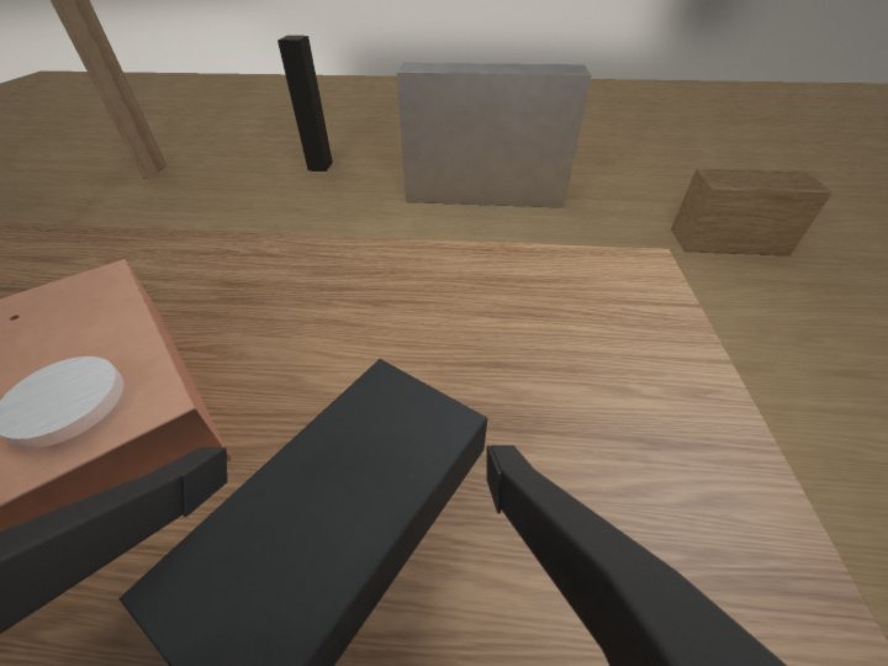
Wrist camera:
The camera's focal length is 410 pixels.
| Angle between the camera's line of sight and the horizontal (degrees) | 44° |
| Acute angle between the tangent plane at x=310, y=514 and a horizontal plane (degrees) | 0° |
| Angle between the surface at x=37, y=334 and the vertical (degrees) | 90° |
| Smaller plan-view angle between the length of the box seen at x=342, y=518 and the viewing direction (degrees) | 35° |
